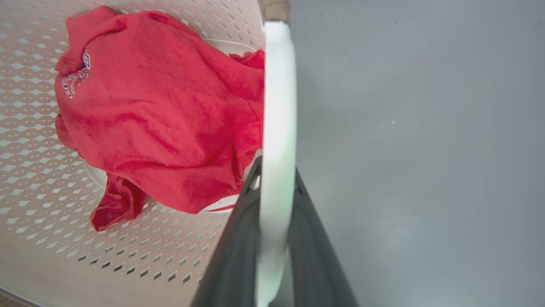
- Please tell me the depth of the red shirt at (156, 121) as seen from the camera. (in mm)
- Roughly 192 mm
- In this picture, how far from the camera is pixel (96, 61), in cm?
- Roughly 18.4 cm
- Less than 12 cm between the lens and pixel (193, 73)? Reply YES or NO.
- NO
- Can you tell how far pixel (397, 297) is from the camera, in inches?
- Roughly 12.7 in
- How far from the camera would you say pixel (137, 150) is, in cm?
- Roughly 20.2 cm
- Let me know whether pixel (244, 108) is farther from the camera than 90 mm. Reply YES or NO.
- YES
